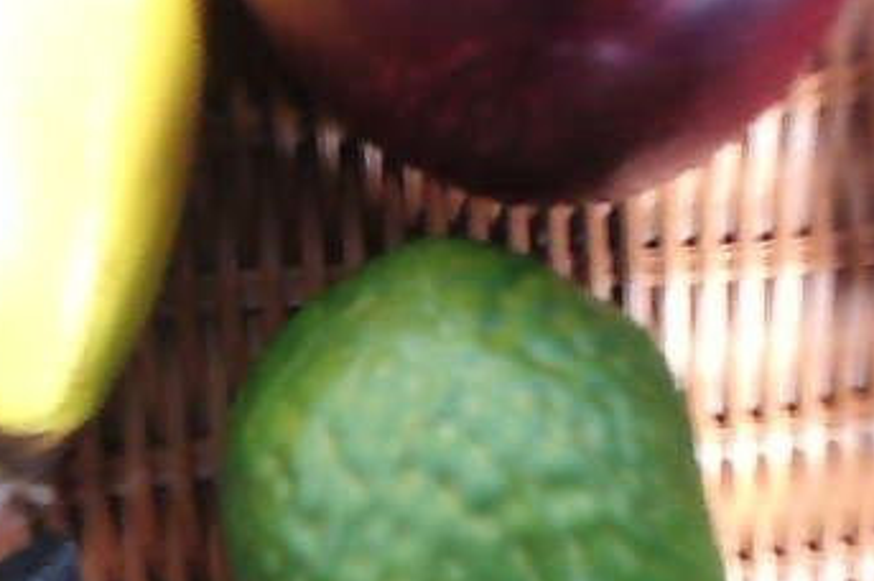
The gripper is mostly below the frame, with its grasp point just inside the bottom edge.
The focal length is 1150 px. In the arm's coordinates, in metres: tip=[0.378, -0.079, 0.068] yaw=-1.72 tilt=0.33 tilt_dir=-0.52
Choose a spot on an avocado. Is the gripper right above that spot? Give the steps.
Avocado: at (477, 564)
Where the gripper would land: (520, 559)
Gap right in the picture ≈ -0.006 m
Gap up in the picture ≈ 0.006 m
Picture right, in the arm's axes = (cos(yaw), sin(yaw)) = (cos(-1.72), sin(-1.72)) = (-0.149, -0.989)
Picture up, in the arm's axes = (-sin(yaw), cos(yaw)) = (0.989, -0.149)
Move = gap right * picture right + gap up * picture up = -0.006 * (-0.149, -0.989) + 0.006 * (0.989, -0.149) = (0.007, 0.005) m
Target = tip + move = (0.378, -0.079) + (0.007, 0.005) = (0.385, -0.074) m
Distance to move = sqrt(0.007^2 + 0.005^2) = 0.009 m
Lined up (within 0.02 m)? 0.009 < 0.02, so yes
